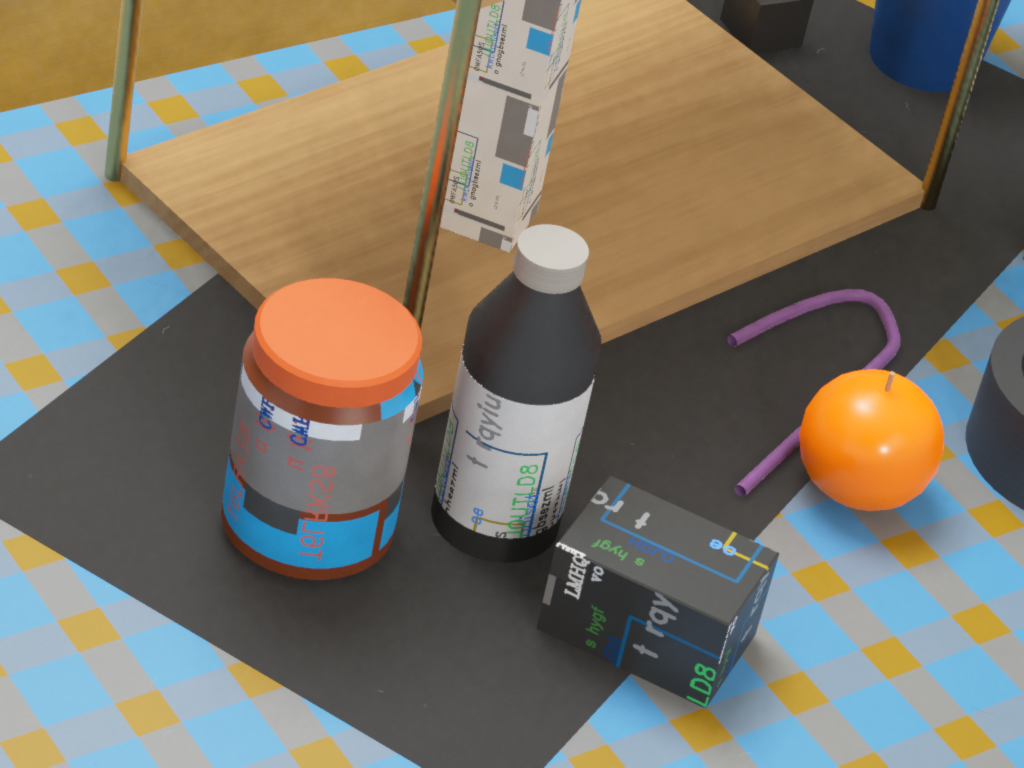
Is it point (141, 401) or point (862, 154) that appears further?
point (862, 154)

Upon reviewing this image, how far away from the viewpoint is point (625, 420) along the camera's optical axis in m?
1.503

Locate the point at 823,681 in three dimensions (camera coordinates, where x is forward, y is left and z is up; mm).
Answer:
(1392, -135, -129)

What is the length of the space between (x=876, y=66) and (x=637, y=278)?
0.887 feet

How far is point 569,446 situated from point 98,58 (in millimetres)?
717

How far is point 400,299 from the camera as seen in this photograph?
1.527 metres

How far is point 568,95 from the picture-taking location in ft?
5.507

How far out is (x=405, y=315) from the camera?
53.25 inches

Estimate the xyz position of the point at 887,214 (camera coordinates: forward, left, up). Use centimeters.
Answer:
(165.3, -19.3, 8.7)

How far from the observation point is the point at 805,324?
158.0 centimetres

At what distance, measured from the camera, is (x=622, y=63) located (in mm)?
1709

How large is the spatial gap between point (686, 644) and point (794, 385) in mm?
229

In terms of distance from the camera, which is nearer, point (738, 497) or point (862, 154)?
point (738, 497)

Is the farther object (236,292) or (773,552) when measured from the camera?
(236,292)

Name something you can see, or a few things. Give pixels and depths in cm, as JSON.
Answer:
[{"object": "box", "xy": [656, 591], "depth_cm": 134.3}]

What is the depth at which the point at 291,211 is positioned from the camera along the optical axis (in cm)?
156.6

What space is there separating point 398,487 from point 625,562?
0.104 m

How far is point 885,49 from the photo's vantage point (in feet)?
5.749
